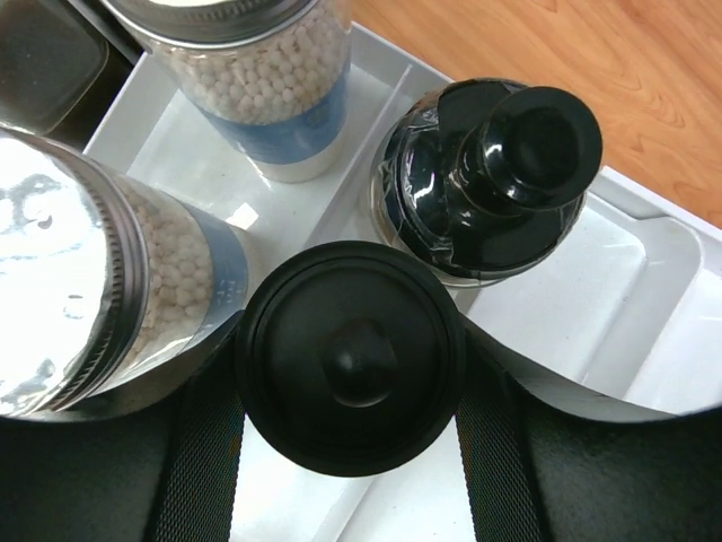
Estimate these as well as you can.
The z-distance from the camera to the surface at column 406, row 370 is 11 centimetres.
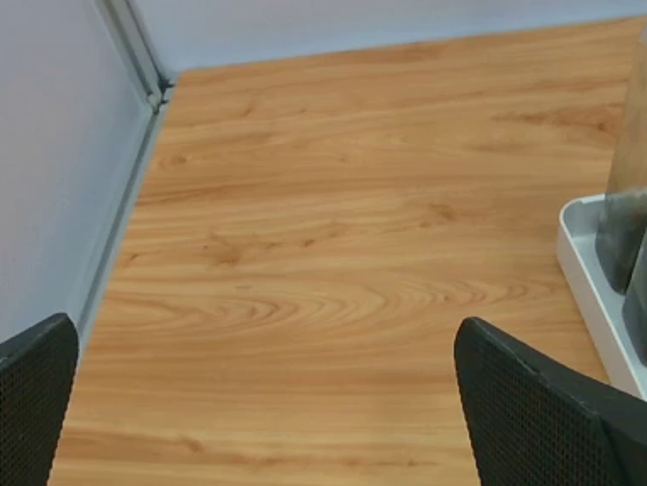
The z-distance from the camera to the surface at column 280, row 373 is 48 centimetres.
